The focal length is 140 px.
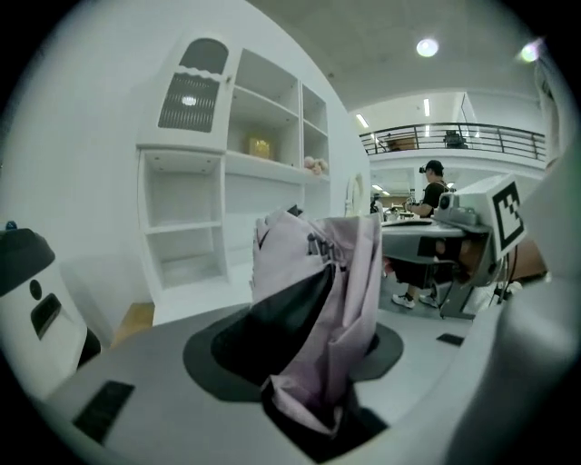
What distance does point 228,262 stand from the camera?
481 mm

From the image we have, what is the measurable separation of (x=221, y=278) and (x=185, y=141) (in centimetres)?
53.2

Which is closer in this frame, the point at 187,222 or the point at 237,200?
the point at 187,222

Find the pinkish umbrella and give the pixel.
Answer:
[320,272]

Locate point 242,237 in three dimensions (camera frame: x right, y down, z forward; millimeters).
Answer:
(-274, 25, 745)

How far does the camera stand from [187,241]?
542mm

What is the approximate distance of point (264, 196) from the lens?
2.668 ft

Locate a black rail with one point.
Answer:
[455,135]

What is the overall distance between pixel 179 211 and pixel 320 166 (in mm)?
757

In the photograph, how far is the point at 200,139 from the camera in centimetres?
33.7

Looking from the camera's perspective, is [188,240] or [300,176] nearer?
[188,240]

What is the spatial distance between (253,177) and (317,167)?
0.369 meters

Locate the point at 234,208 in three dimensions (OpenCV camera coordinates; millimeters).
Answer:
(-304, -132, 697)

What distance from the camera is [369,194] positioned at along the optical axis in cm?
221.2

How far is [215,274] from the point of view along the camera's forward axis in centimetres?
56.7

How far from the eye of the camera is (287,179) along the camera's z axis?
33.07 inches

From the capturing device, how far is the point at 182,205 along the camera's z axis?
0.516 m

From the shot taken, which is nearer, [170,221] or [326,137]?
[170,221]

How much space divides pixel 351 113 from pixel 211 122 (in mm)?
5519
